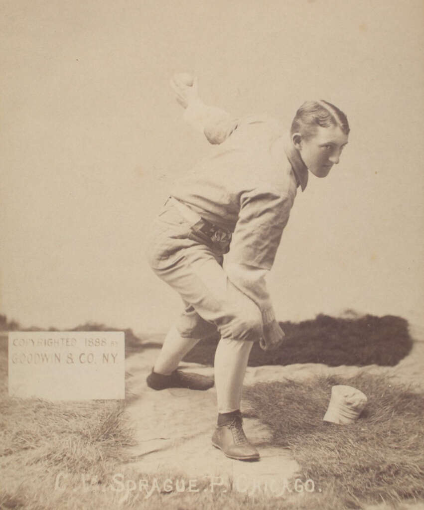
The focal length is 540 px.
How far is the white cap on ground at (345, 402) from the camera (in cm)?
185.3
